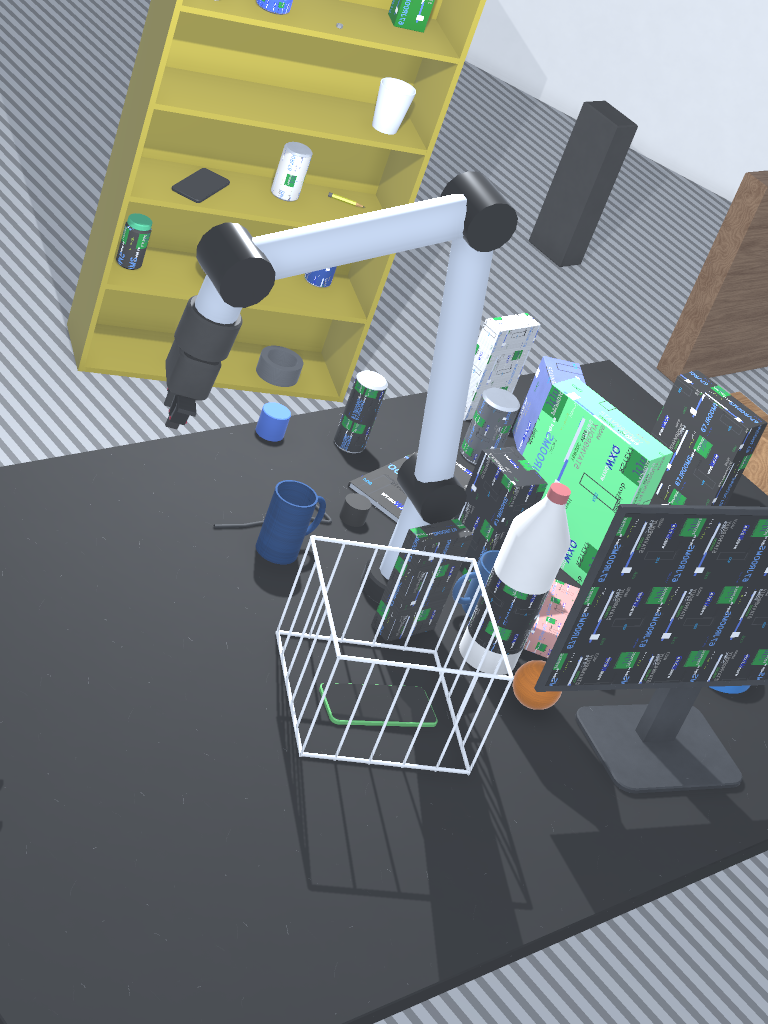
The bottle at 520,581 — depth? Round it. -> around 2.9 m
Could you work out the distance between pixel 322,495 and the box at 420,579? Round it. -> around 0.4 m
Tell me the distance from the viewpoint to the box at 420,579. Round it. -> around 2.9 m
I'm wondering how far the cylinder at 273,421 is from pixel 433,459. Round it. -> around 0.5 m
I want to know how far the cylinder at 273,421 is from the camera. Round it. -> around 3.3 m
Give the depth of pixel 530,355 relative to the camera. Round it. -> around 5.4 m
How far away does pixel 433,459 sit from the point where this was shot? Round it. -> around 2.9 m
